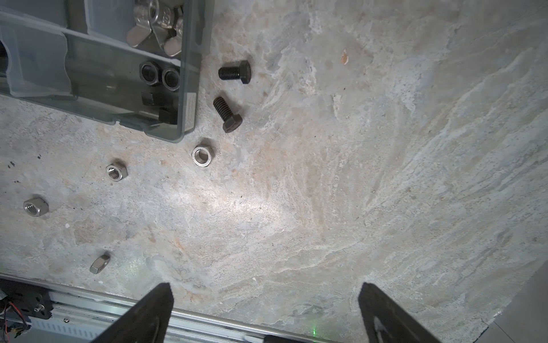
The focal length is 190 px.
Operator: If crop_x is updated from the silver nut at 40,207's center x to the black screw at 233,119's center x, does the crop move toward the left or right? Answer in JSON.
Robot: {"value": "right"}
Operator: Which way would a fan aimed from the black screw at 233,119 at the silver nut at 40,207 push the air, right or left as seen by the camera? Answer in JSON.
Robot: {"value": "left"}
